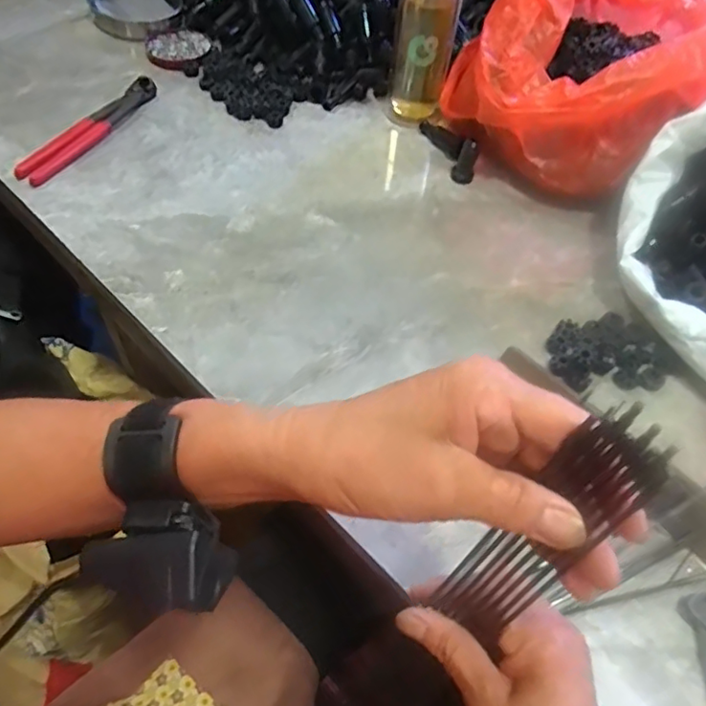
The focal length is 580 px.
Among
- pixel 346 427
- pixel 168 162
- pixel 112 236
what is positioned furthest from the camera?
pixel 168 162

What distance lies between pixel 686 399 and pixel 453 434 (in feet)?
1.145

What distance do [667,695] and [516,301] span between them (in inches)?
12.68

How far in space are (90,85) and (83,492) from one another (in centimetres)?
60.1

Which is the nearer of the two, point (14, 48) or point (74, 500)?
point (74, 500)

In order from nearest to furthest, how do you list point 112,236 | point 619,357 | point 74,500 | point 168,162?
point 74,500 → point 619,357 → point 112,236 → point 168,162

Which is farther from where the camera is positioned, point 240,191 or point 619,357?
point 240,191

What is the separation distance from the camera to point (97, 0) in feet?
2.642

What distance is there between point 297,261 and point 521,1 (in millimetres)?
349

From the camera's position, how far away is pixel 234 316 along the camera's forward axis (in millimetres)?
509

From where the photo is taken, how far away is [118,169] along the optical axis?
0.612 metres

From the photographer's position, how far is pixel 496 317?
1.728ft

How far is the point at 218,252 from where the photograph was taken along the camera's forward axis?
0.556 m

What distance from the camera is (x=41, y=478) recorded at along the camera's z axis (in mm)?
269

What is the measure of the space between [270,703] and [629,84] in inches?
24.19

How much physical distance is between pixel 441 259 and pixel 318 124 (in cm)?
25.1

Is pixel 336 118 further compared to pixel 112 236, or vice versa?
pixel 336 118

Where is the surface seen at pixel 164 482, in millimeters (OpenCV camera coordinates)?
(-87, 59, 265)

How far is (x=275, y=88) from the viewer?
70.8cm

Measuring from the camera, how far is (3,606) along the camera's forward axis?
1.958 feet

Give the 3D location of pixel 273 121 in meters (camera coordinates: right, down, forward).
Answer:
(-0.093, -0.268, 0.688)

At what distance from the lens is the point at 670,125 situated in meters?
0.532

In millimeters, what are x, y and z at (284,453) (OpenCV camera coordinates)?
(-28, 42, 239)
